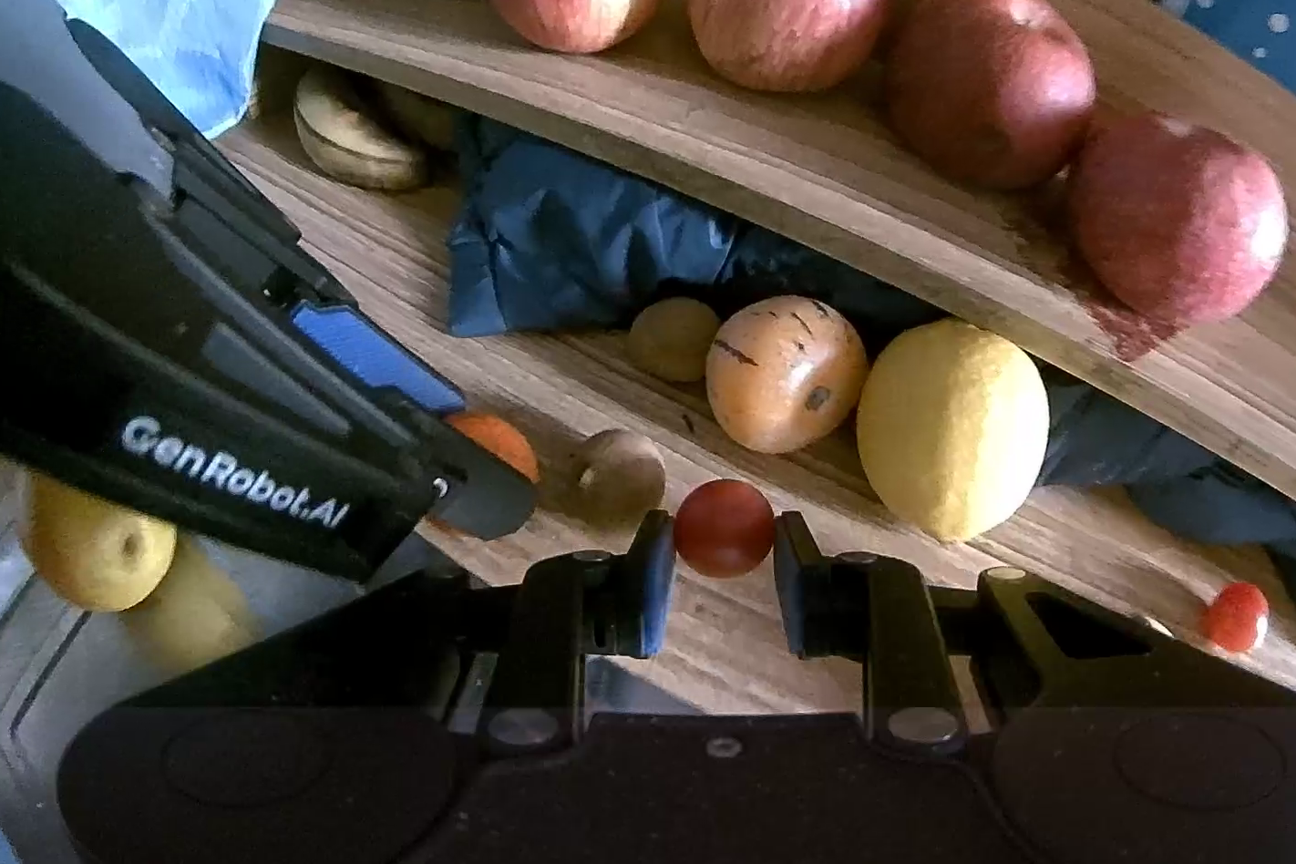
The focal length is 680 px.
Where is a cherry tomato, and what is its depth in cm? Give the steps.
Location: (724, 527)
Opposite edges: (724, 479), (724, 578)
Apparent span = 578 - 479 = 99 px
Physical span ≈ 2.2 cm
Depth = focal length × physical span / apparent span = 680 × 2.2 / 99 = 15.1 cm
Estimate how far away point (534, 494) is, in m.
0.154
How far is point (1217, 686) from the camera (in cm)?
5.3
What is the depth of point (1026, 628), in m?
0.074
